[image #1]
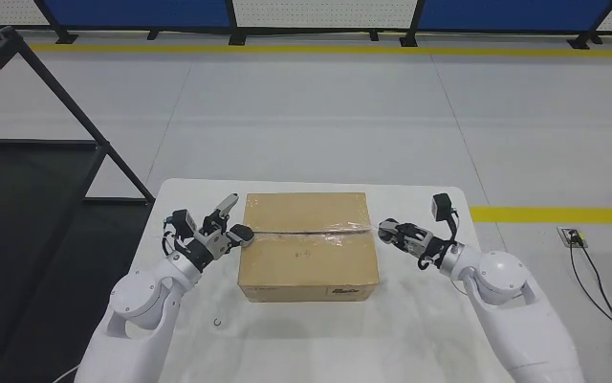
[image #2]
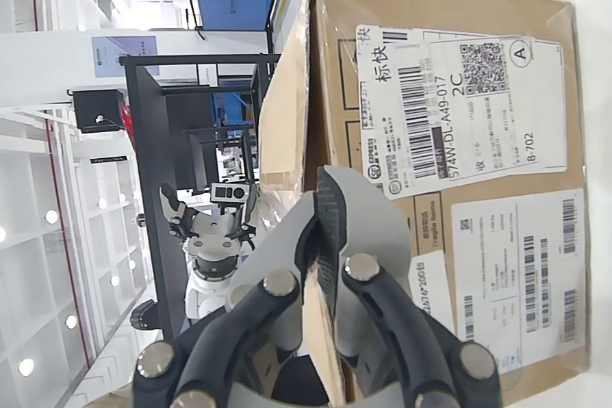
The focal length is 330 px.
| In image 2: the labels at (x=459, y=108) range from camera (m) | 0.177 |
